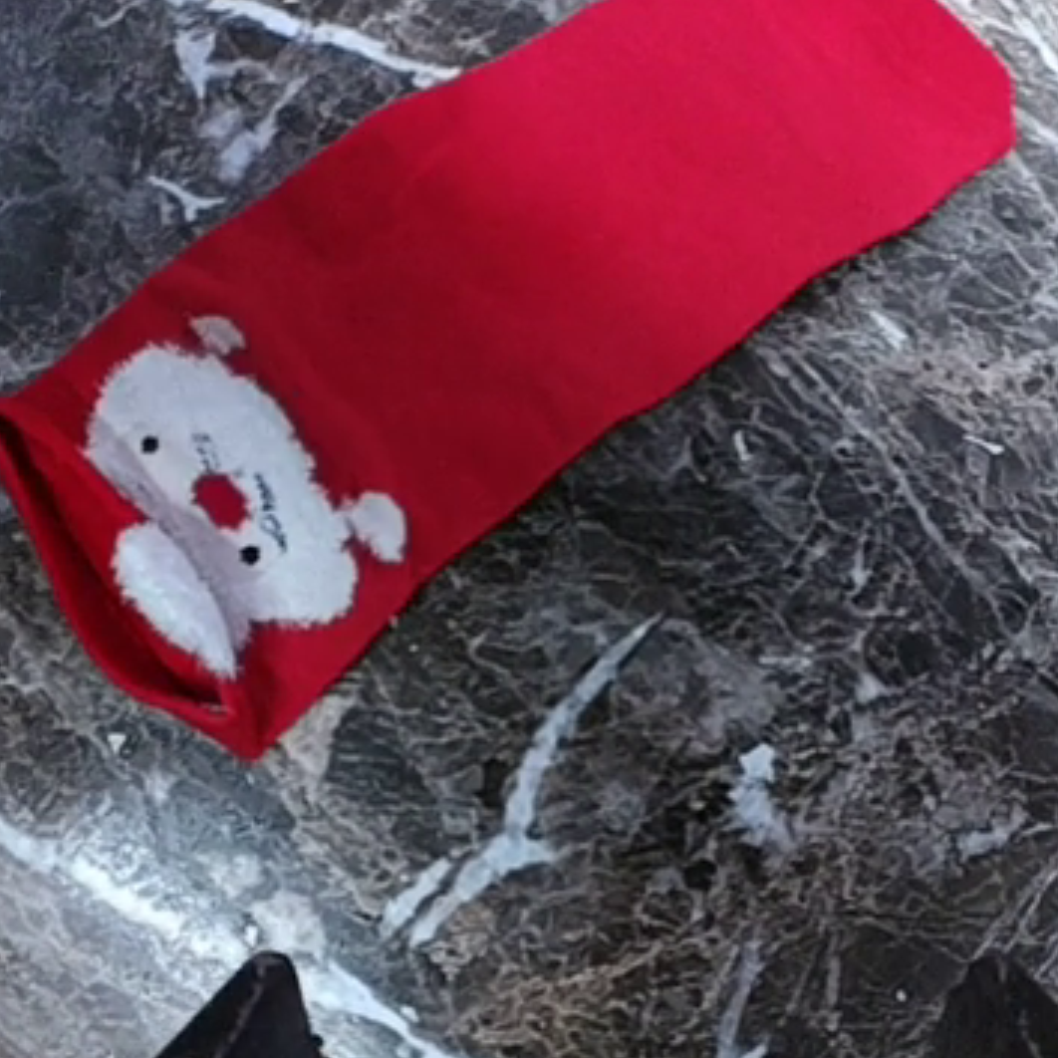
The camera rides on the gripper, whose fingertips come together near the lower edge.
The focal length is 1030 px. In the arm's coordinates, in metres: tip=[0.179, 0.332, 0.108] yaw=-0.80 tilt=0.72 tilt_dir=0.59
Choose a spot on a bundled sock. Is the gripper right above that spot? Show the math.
Bundled sock: at (536, 243)
Where the gripper would land: (551, 891)
Gap right in the picture ≈ -0.004 m
Gap up in the picture ≈ 0.115 m
Picture right, in the arm's axes = (cos(yaw), sin(yaw)) = (cos(-0.80), sin(-0.80)) = (0.697, -0.717)
Picture up, in the arm's axes = (-sin(yaw), cos(yaw)) = (0.717, 0.697)
Move = gap right · picture right + gap up · picture up = -0.004 · (0.697, -0.717) + 0.115 · (0.717, 0.697) = (0.080, 0.083) m
New position = tip + move = (0.179, 0.332) + (0.080, 0.083) = (0.259, 0.415) m
Length of the move = √(0.080² + 0.083²) = 0.115 m
Lined up (within 0.02 m)? 0.115 ≥ 0.02, so no
